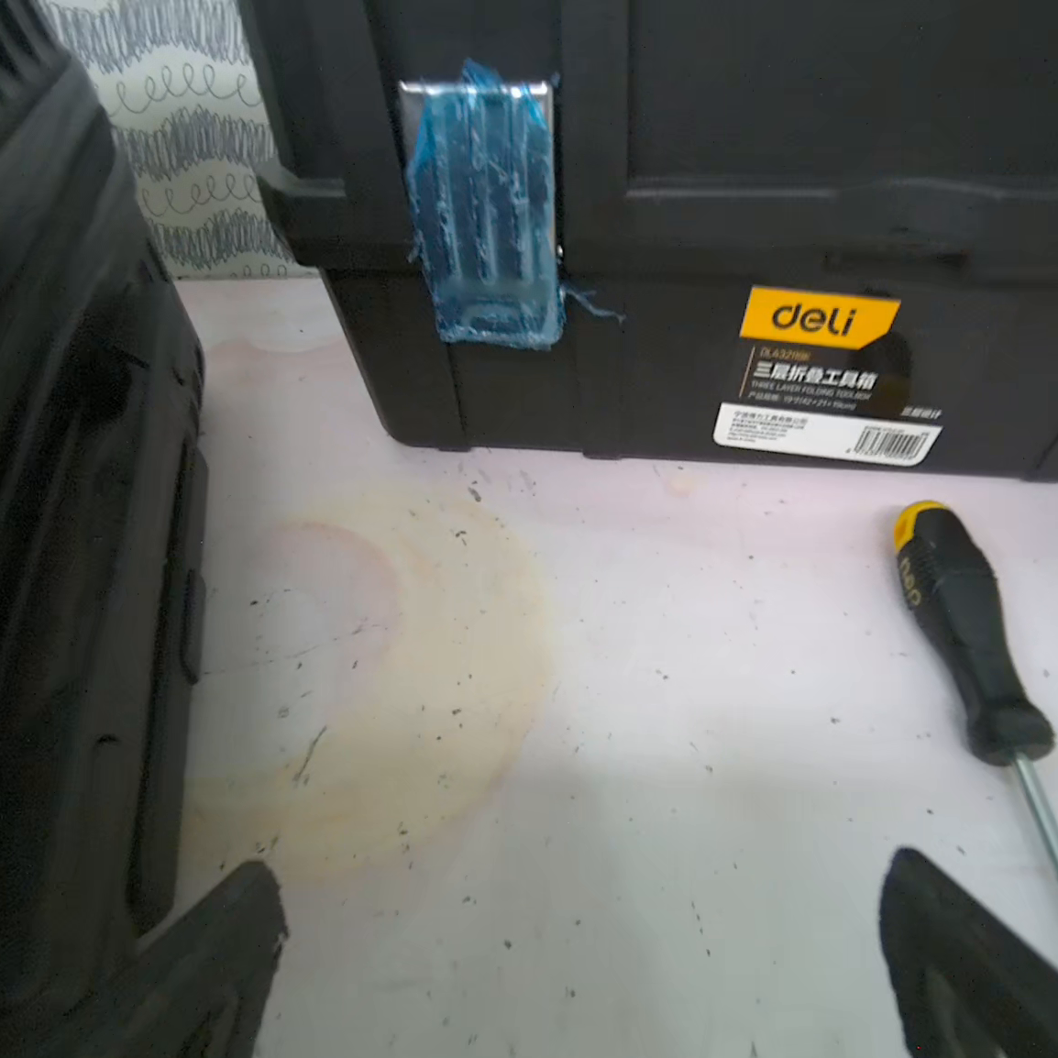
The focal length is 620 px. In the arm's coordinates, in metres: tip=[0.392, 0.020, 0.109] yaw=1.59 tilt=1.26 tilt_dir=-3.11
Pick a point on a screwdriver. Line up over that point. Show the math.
Screwdriver: at (955, 630)
Where the gripper would land: (581, 1013)
Offset right in the picture ≈ 0.120 m
Offset up in the picture ≈ 0.092 m
Picture right, in the arm's axes = (cos(yaw), sin(yaw)) = (cos(1.59), sin(1.59)) = (-0.019, 1.000)
Picture up, in the arm's axes = (-sin(yaw), cos(yaw)) = (-1.000, -0.019)
Move = offset right * picture right + offset up * picture up = 0.120 * (-0.019, 1.000) + 0.092 * (-1.000, -0.019) = (-0.094, 0.118) m
Goal = tip + move = (0.392, 0.020) + (-0.094, 0.118) = (0.298, 0.138) m
Length of the move = sqrt((-0.094)^2 + 0.118^2) = 0.151 m
Lined up to begin with (within 0.02 m)? 0.151 >= 0.02, so no
